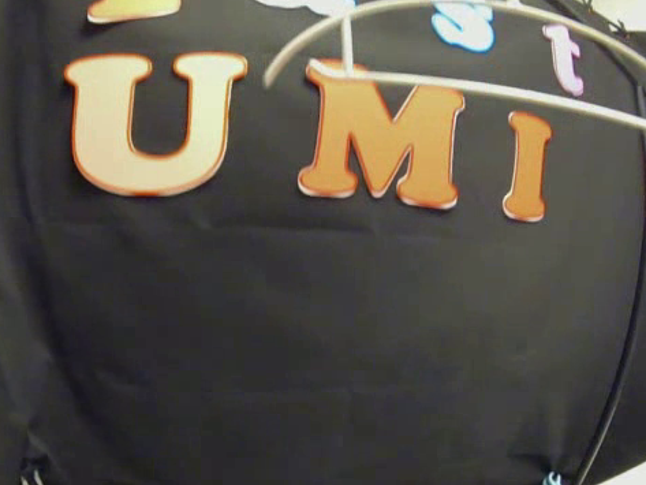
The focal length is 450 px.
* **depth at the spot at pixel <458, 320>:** 35.6 in.
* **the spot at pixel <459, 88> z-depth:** 33.6 in.
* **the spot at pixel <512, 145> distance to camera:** 35.3 in.
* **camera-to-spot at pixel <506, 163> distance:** 35.3 in.
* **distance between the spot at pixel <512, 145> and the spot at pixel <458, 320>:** 17.9 in.
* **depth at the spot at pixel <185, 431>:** 30.2 in.
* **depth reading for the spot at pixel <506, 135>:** 35.1 in.
